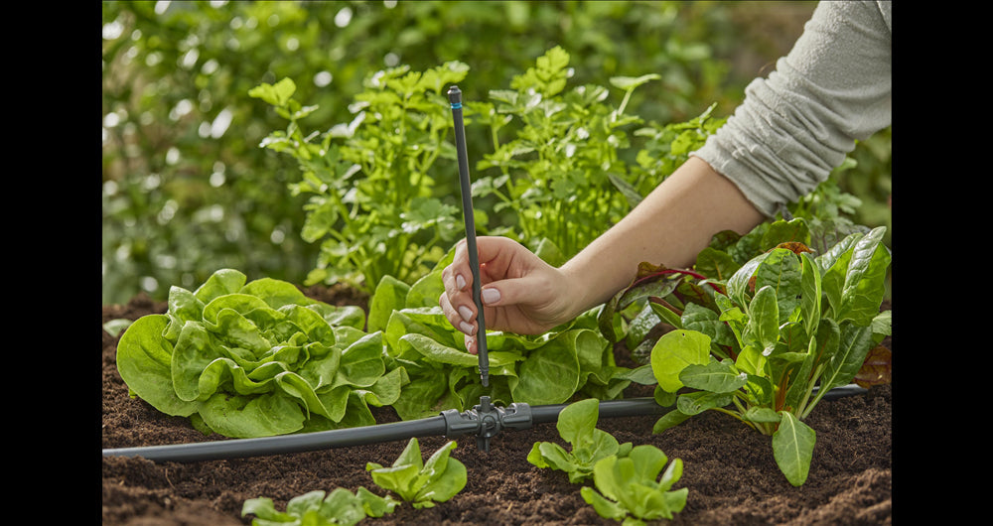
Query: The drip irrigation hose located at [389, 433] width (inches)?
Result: 0.6 in
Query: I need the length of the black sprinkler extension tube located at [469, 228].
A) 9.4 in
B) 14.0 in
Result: A
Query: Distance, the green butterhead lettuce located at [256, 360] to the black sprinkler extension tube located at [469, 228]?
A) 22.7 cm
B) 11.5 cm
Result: A
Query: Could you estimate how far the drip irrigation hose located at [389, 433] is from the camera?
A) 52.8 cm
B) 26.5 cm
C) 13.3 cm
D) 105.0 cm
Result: D
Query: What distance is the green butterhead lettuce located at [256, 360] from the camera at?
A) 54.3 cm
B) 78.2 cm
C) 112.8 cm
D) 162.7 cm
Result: C
